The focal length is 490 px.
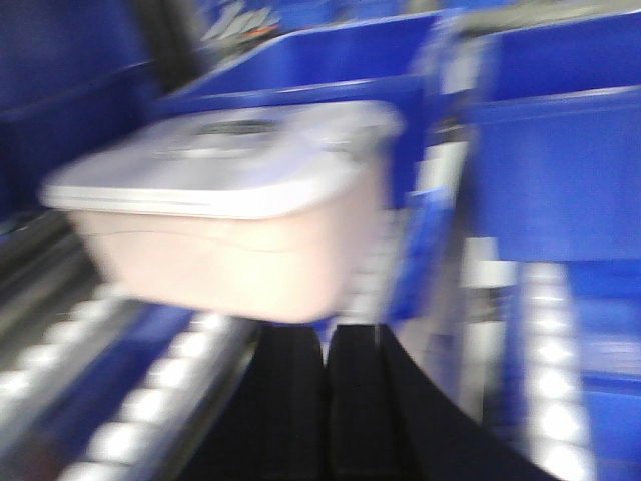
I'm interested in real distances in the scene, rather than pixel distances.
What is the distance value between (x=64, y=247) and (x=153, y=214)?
1.168 ft

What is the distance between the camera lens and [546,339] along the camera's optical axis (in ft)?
1.343

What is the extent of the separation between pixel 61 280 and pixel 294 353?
23.58 inches

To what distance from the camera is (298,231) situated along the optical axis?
1.238 ft

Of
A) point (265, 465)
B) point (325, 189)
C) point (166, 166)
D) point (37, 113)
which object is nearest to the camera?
point (265, 465)

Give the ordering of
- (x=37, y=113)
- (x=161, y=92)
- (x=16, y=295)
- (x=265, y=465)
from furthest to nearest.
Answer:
(x=161, y=92)
(x=37, y=113)
(x=16, y=295)
(x=265, y=465)

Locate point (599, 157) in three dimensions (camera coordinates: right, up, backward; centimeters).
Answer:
(22.1, 5.4, -40.5)

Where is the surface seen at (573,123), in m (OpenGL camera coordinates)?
(0.198, 0.081, -0.401)

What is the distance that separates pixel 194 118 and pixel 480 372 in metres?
0.407

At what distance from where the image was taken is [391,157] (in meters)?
0.561

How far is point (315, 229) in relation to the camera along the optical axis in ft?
1.259

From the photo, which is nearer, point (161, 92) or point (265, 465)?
point (265, 465)

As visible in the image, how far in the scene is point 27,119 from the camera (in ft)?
2.348

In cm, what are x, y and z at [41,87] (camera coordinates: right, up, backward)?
(-42.8, 20.9, -75.9)

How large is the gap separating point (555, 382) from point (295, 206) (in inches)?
8.87

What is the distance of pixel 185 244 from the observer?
16.64 inches

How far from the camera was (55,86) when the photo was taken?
30.62 inches

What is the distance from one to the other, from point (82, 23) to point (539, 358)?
825mm

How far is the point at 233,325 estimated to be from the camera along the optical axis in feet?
1.509

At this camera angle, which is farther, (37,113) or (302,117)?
(37,113)

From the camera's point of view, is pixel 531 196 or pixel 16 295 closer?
pixel 531 196

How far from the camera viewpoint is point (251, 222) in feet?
1.231

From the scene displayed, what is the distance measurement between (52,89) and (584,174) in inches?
29.34
